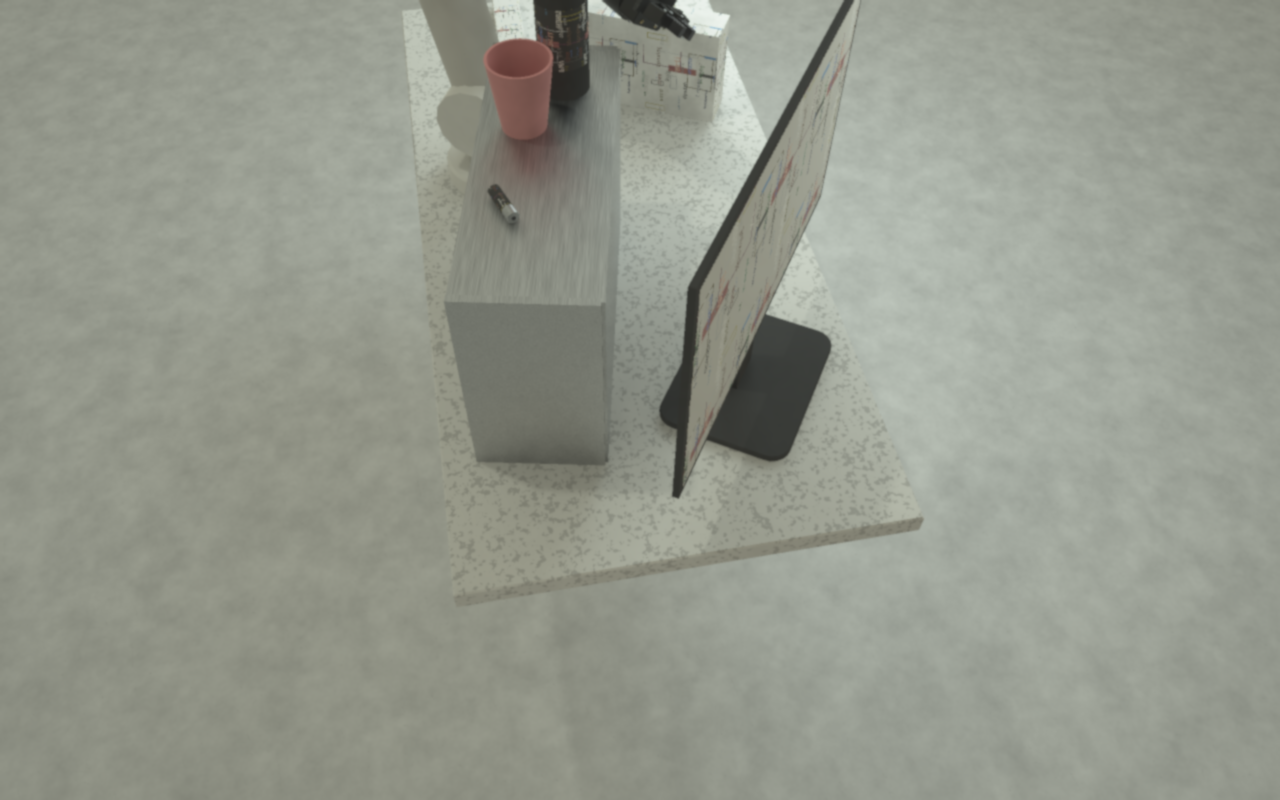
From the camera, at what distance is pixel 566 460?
1206mm

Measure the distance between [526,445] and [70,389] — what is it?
134.0cm

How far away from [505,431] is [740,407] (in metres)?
0.295

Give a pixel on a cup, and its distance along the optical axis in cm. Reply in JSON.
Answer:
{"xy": [520, 93], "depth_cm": 108.1}

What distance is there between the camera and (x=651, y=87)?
159.1 cm

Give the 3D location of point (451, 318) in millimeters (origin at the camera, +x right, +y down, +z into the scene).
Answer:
(-188, -81, 1008)

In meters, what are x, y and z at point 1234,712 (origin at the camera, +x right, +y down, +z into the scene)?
(0.985, 0.518, 1.679)

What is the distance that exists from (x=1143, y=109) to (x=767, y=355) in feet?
6.271

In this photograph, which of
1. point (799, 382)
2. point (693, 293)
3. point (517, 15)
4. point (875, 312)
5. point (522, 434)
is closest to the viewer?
point (693, 293)

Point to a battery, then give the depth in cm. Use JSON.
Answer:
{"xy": [503, 203], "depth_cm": 105.5}

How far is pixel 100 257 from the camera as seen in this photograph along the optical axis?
7.464 ft

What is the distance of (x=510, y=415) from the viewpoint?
113.6 centimetres

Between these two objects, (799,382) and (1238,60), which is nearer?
(799,382)

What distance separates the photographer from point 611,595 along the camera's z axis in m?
1.791

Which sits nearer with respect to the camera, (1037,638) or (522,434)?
(522,434)

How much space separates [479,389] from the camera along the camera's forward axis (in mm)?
1099

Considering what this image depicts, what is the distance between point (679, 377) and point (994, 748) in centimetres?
86.5

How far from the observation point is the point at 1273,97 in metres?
2.696

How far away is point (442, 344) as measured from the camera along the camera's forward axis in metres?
1.323
